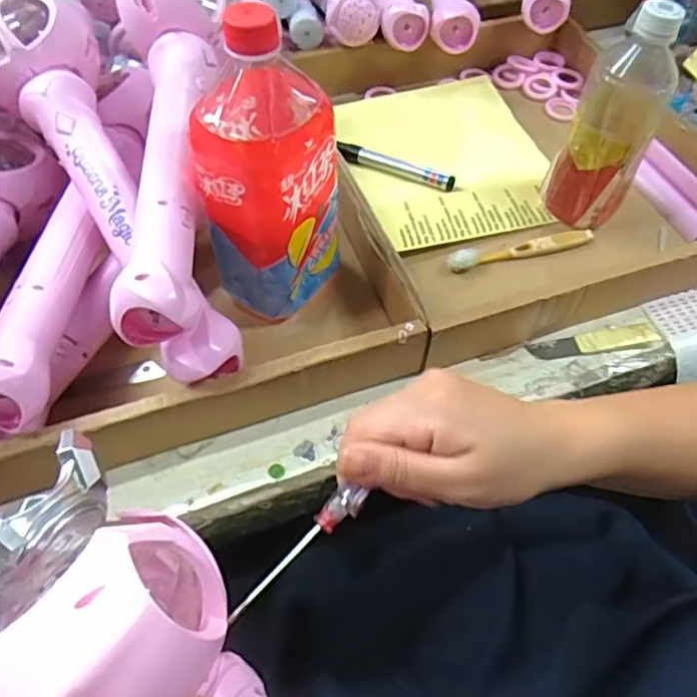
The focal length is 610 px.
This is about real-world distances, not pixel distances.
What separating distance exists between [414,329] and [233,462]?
155 millimetres

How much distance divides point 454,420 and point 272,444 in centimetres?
19.5

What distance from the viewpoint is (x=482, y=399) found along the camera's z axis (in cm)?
28.4

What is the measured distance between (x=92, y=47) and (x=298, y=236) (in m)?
0.232

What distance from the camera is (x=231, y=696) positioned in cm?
24.2

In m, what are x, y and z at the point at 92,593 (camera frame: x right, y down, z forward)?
(-0.083, 0.080, 0.206)

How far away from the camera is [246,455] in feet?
1.410

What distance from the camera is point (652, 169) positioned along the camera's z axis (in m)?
0.565

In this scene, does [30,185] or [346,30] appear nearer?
[30,185]

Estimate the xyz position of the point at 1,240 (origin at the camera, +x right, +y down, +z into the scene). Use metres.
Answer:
(-0.257, -0.081, 0.464)

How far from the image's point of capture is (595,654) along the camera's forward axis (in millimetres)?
342

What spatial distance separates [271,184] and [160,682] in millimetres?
269

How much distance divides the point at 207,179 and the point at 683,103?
546mm

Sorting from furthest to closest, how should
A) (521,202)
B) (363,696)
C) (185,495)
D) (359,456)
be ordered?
(521,202), (363,696), (185,495), (359,456)

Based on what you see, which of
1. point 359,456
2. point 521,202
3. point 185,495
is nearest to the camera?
point 359,456

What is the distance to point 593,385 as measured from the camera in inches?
18.29

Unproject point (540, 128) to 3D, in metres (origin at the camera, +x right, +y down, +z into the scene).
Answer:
(0.209, -0.240, 0.647)

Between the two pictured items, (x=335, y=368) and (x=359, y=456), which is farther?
(x=335, y=368)

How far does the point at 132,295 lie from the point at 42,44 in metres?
0.250

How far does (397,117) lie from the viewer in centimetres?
62.6

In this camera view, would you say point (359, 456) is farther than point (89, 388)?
No

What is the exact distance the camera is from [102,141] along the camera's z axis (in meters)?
0.442

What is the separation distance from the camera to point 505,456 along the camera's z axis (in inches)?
10.72
